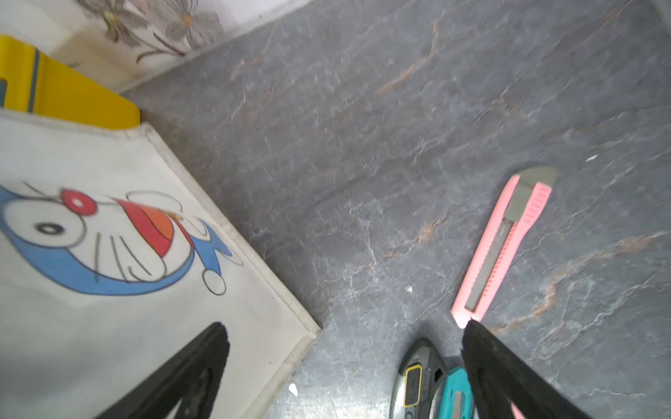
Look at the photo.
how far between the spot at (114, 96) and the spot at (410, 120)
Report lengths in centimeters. approximately 47.2 centimeters
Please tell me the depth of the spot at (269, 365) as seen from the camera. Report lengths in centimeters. approximately 21.0 centimeters
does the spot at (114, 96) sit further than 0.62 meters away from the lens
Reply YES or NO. NO
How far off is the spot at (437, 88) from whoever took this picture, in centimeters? approximately 27.4 centimeters
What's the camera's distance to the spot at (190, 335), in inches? approximately 7.0 inches
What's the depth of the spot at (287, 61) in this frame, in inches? approximately 13.7 inches
